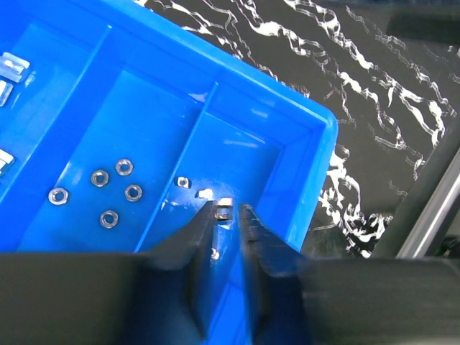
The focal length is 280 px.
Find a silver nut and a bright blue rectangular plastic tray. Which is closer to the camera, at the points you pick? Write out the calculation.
Silver nut: at (58, 195), depth ≈ 21.6 cm
Bright blue rectangular plastic tray: at (126, 85), depth ≈ 24.0 cm
Depths: 21.6 < 24.0
Closer: silver nut
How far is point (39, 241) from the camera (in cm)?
20.9
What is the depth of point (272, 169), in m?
0.261
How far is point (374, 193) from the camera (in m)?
0.295
